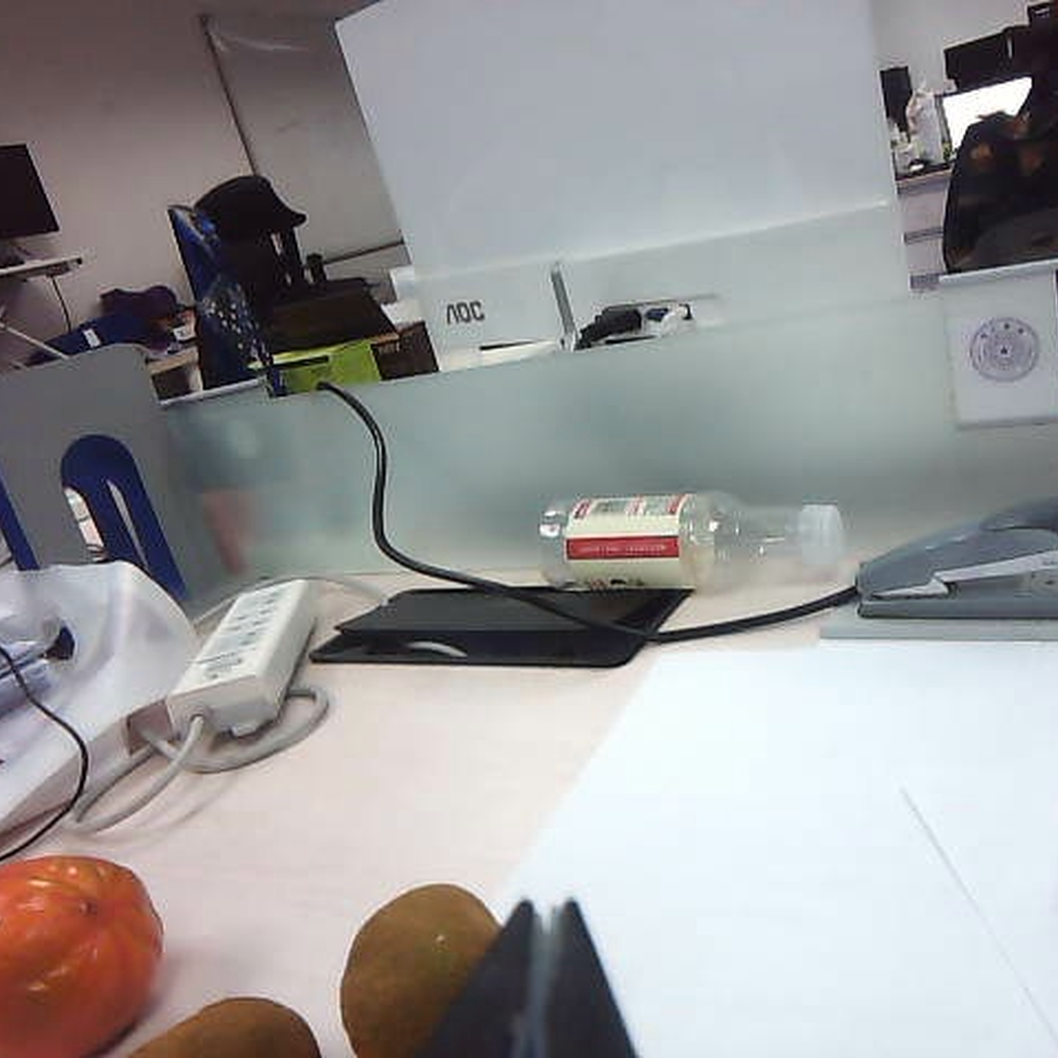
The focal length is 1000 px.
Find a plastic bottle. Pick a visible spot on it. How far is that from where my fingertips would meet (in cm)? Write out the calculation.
Where the fingertips would meet: at (545, 916), depth ≈ 9.6 cm
Plastic bottle: at (706, 541), depth ≈ 64.6 cm
Forward = object depth − fingertip depth = 64.6 − 9.6 = 55.0 cm
Right of the fingertips ≈ 5.3 cm
Down from the fingertips ≈ -2.7 cm
Straight-line distance = √(forward² + right² + down²) = √(55.0² + 5.3² + (-2.7)²) = 55.3 cm
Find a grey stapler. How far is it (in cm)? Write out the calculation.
Location: (995, 567)
Opposite edges: (991, 514), (991, 618)
Size in pixels = 618 − 514 = 104 px
True size ≈ 5.5 cm
Distance from the camera = focal length × true size ÷ size in pixels = 1000 × 5.5 ÷ 104 = 52.9 cm
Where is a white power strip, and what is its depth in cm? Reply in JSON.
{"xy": [236, 677], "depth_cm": 61.1}
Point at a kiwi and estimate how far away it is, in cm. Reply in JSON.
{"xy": [241, 1026], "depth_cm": 32.1}
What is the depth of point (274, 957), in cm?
42.5
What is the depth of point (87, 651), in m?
0.693
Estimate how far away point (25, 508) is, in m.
0.797
